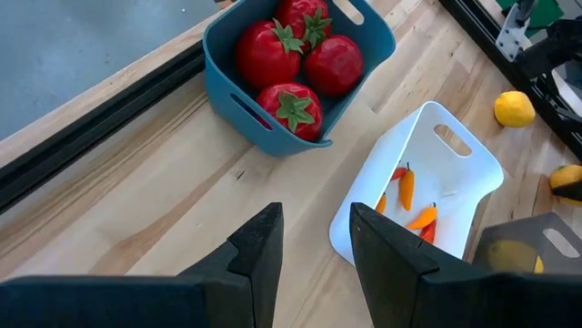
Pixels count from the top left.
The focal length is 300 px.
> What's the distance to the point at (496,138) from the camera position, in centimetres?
Around 50.8 centimetres.
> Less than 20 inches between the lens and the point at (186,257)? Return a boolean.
True
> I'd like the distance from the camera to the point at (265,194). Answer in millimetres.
Around 307 millimetres.
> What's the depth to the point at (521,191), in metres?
Around 0.494 metres.
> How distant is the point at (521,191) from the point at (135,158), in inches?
Around 22.8 inches.
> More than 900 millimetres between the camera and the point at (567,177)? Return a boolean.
False
